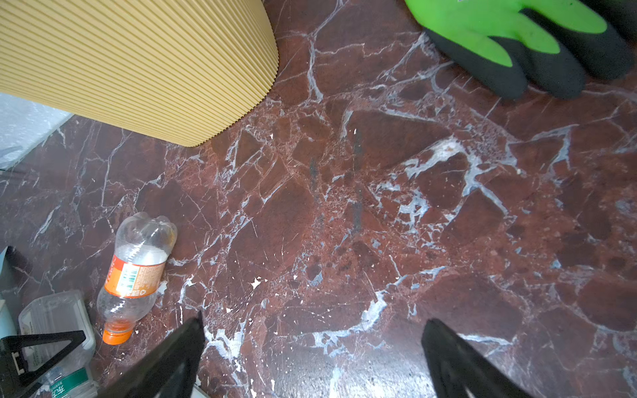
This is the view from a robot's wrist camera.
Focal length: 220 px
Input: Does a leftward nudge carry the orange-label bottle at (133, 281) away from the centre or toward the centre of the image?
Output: away from the centre
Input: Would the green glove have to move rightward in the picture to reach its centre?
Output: no
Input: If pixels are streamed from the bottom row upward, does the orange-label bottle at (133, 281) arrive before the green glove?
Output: yes
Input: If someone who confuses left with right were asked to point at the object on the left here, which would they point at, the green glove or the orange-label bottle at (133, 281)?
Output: the green glove
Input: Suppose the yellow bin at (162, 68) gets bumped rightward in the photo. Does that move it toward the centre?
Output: yes
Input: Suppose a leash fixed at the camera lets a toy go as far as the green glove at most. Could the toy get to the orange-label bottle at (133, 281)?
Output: no
